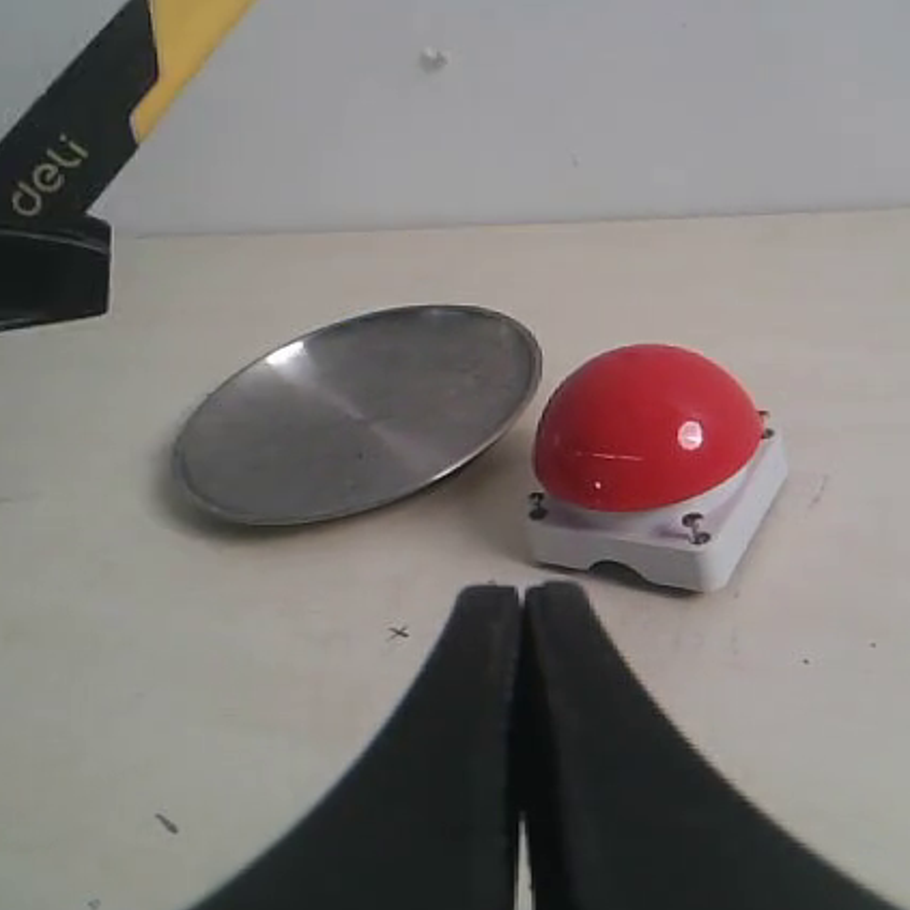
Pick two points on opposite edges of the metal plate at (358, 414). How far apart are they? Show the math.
True size: about 19.9 cm
Edge pixels: (178, 475), (539, 355)
Size in the image = sqrt((539 - 178)^2 + (475 - 355)^2) = 380 px
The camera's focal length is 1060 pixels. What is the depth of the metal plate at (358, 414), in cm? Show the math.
Distance = focal length * true size / size in the image = 1060 * 19.9 / 380 = 55.5 cm
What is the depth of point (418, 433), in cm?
55.8
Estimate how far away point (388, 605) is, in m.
0.448
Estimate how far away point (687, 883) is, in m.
0.064
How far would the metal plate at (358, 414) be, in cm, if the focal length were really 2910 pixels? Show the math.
Distance = focal length * true size / size in the image = 2910 * 19.9 / 380 = 152.4 cm
